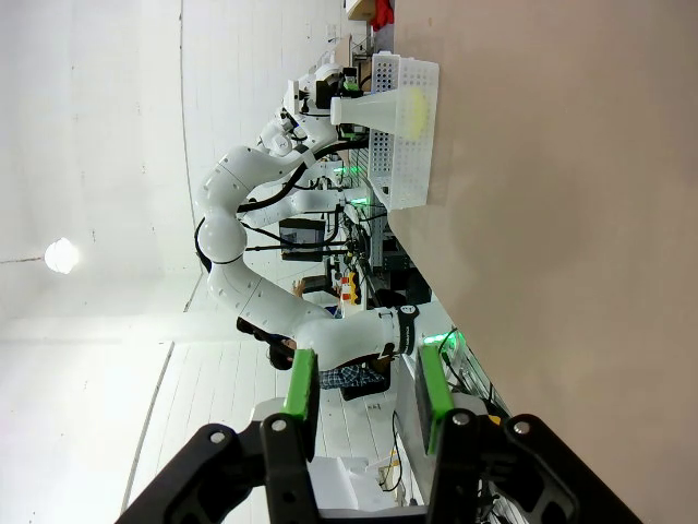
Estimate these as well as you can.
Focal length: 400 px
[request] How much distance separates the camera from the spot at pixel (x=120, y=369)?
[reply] 314.3 centimetres
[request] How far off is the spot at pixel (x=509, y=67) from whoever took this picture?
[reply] 40.3 centimetres
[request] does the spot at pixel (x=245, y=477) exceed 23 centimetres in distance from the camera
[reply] No
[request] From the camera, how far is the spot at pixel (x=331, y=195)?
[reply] 205.3 centimetres
